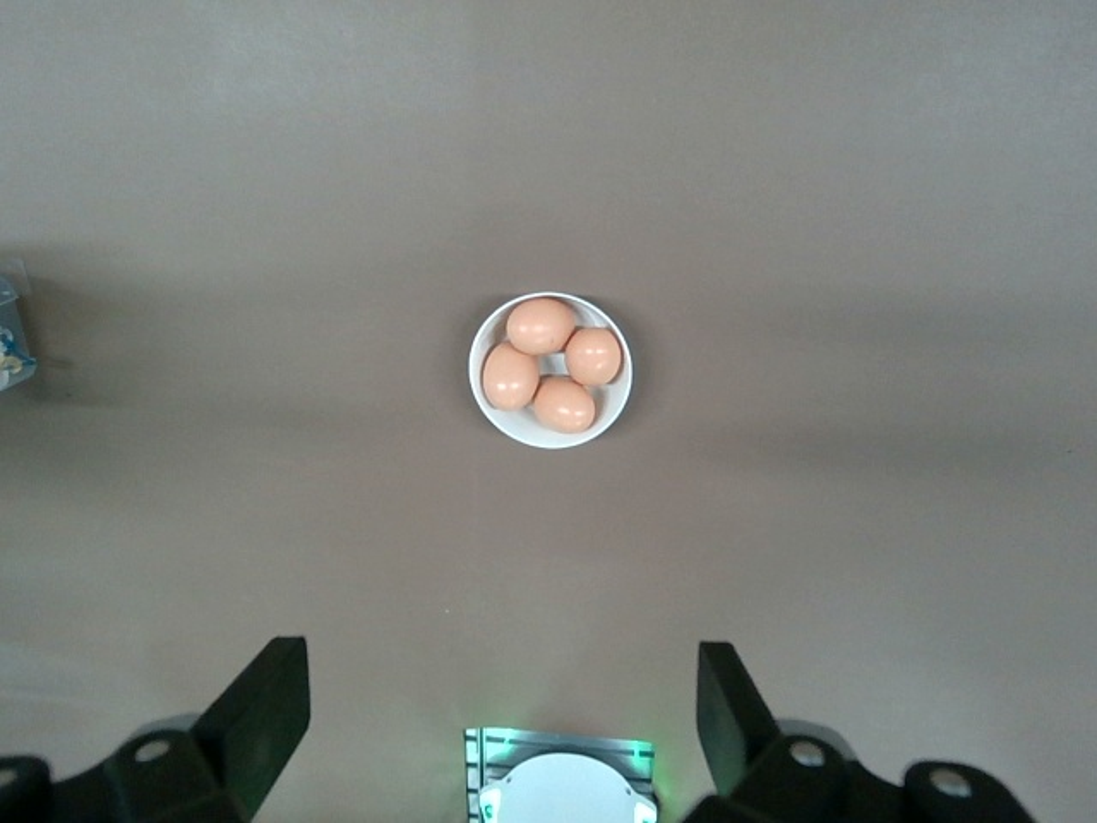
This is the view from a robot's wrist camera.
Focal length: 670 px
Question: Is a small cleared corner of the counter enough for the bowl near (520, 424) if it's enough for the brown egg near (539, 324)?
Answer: no

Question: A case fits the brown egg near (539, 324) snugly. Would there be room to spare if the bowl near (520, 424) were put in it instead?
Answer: no

